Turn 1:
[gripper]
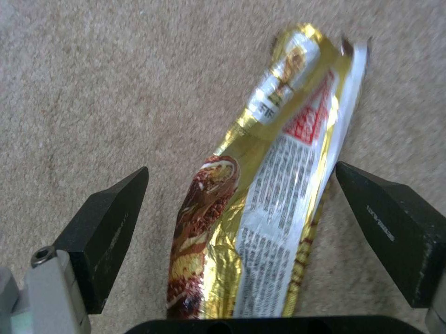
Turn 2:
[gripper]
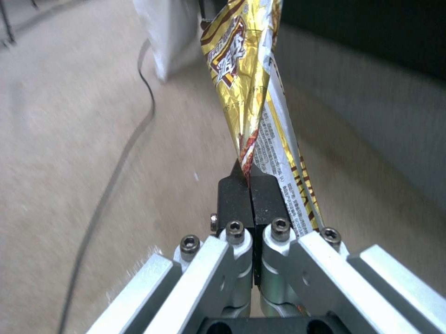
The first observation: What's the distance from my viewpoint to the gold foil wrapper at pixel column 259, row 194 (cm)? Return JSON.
{"answer_cm": 12.7}
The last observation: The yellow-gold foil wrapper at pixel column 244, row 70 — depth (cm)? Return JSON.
{"answer_cm": 13.9}
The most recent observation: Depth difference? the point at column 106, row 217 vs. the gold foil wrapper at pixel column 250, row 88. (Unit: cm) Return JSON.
{"answer_cm": 39.4}
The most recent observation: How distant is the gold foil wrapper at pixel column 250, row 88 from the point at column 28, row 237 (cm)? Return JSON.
{"answer_cm": 64.2}
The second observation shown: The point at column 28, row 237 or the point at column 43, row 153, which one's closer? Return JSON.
{"answer": "point at column 28, row 237"}
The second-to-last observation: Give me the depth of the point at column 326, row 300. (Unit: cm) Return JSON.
{"answer_cm": 12.7}
